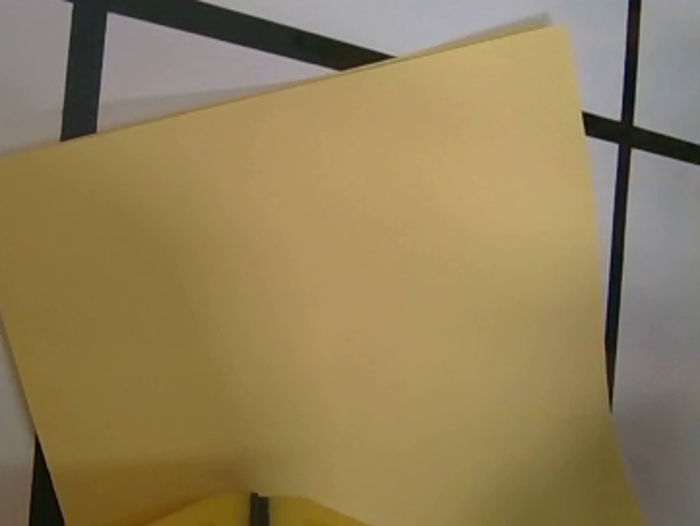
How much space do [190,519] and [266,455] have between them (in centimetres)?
1.7

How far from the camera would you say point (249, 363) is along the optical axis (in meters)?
0.095

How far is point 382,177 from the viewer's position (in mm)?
108

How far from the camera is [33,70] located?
0.077m

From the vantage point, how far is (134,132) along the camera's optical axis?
0.276 ft

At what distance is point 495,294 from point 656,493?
0.061 m

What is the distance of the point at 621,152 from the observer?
143 mm

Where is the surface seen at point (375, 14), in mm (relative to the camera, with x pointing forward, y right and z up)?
(106, 3, 34)

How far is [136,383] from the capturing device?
0.281 feet

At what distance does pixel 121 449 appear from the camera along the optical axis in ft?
0.277

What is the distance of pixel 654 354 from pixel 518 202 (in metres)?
0.048

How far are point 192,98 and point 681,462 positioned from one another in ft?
0.406

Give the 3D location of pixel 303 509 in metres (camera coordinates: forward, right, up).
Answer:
(0.086, -0.005, -0.028)

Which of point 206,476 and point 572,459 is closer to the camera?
point 206,476

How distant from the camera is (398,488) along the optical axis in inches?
4.38

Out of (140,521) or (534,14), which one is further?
(534,14)

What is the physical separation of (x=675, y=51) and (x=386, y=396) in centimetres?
9.2

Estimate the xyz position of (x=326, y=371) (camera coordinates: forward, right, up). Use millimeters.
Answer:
(103, -3, -14)

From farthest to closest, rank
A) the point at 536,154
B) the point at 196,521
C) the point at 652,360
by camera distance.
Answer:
1. the point at 652,360
2. the point at 536,154
3. the point at 196,521

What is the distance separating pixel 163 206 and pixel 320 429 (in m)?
0.037

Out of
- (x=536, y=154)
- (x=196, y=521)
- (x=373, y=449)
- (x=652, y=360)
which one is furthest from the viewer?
(x=652, y=360)

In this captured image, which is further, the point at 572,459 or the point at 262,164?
the point at 572,459

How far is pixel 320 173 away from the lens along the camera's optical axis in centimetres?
10.1
